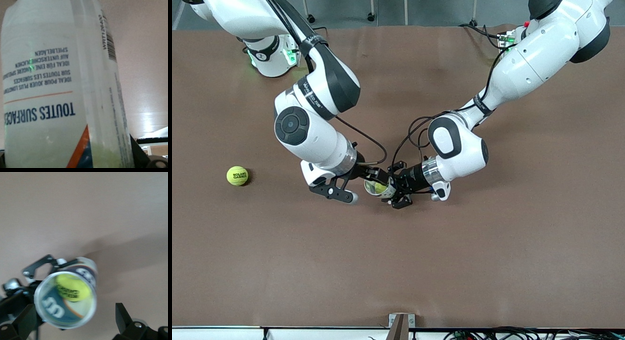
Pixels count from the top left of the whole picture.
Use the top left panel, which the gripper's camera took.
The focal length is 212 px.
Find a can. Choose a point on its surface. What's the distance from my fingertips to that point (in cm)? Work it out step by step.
Where the fingertips would meet: at (77, 146), depth ≈ 16.4 cm
Can: at (59, 96), depth ≈ 10.2 cm
Forward = object depth - fingertip depth = 10.2 - 16.4 = -6.2 cm
Right of the fingertips ≈ -0.5 cm
Down from the fingertips ≈ -4.8 cm
Total distance = √(forward² + right² + down²) = √((-6.2)² + (-0.5)² + (-4.8)²) = 7.9 cm
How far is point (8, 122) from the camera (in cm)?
11.0
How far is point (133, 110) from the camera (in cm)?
52.6
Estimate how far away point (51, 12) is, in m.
0.111
